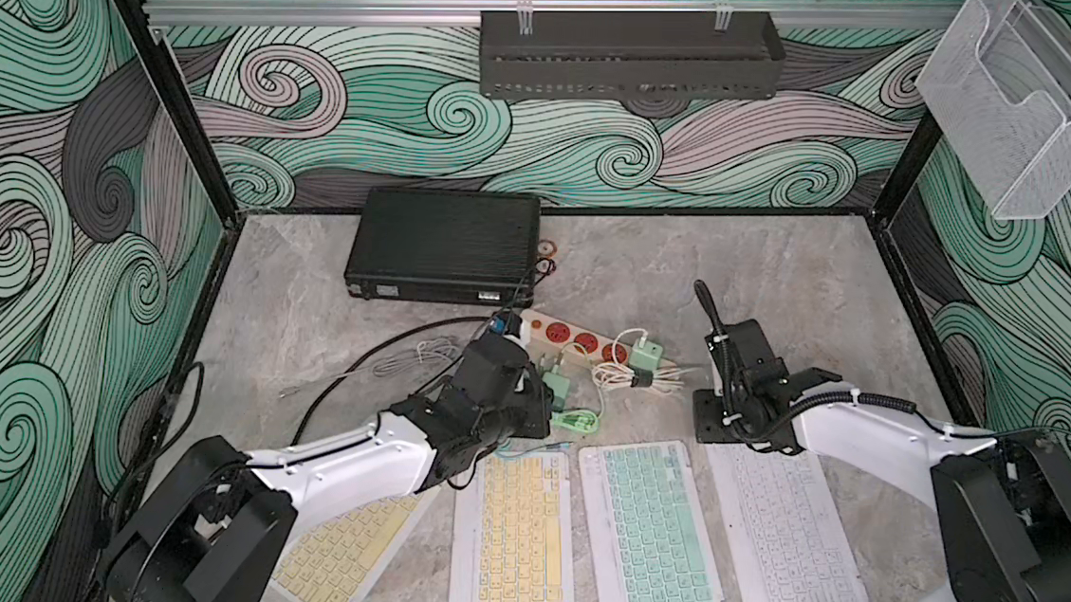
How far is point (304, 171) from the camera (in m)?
1.21
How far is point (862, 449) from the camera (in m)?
0.58
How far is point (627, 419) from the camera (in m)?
0.97
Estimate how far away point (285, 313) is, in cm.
109.8
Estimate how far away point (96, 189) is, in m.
0.91
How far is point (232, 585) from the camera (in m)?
0.44
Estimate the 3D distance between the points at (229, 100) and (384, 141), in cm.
25.2
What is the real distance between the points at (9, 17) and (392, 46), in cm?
46.5
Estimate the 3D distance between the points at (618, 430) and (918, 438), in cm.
48.4
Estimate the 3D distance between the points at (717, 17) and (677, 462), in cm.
61.3
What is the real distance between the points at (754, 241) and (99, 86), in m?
1.02
